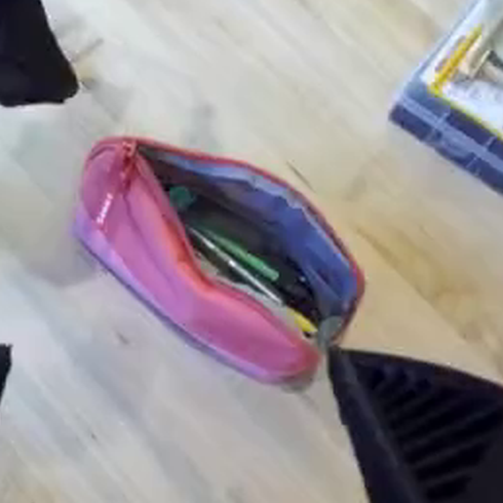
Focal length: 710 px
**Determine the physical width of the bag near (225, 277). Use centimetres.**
12.7 centimetres.

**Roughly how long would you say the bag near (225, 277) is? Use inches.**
8.9 inches.

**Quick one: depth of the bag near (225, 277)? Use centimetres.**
52.2 centimetres.

